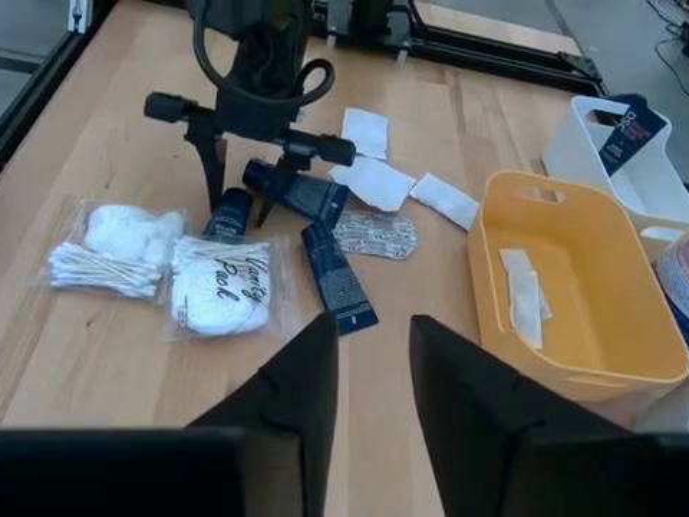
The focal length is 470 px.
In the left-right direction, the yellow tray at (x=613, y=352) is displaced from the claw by 24.1 cm to the right.
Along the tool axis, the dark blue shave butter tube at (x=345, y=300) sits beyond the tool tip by 26.8 cm.
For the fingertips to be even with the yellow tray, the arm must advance 26.6 cm.
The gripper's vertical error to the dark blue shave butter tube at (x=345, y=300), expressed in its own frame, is 12.3 cm down.
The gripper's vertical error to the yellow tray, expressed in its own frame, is 17.4 cm down.
